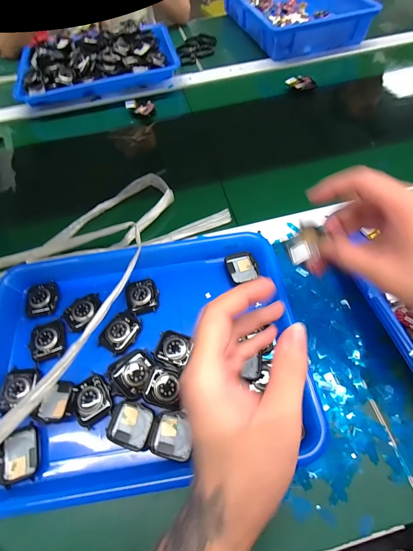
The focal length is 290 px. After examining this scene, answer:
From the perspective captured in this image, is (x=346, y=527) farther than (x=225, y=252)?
No

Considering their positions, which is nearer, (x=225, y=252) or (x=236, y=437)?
(x=236, y=437)

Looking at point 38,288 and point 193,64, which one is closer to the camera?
point 38,288

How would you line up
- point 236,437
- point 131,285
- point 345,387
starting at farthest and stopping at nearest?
1. point 131,285
2. point 345,387
3. point 236,437

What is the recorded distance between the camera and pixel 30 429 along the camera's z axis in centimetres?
28.0

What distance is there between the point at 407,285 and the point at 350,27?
69.9 centimetres

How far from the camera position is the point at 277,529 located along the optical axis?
0.24 metres

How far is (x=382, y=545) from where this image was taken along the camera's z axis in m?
0.33

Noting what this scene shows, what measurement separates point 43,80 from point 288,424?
71.6 centimetres

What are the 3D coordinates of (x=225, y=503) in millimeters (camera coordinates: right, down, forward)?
(10, 119, 151)

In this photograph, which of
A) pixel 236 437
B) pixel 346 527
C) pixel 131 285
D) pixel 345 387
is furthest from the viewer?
pixel 131 285

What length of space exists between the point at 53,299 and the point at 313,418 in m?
0.31

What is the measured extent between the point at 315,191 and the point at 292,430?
18.8cm

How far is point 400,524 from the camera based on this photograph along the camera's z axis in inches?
9.59

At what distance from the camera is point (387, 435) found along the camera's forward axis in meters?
0.28

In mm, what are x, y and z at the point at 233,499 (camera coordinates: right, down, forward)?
(14, 117, 151)

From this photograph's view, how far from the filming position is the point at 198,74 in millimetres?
613

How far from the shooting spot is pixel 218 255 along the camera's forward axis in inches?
14.64

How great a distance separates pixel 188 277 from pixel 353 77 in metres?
0.68

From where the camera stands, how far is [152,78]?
0.59 meters

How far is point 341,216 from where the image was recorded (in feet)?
0.85

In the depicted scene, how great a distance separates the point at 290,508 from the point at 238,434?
0.17 m

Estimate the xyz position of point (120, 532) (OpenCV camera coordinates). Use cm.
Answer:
(-7.9, 23.8, 26.8)
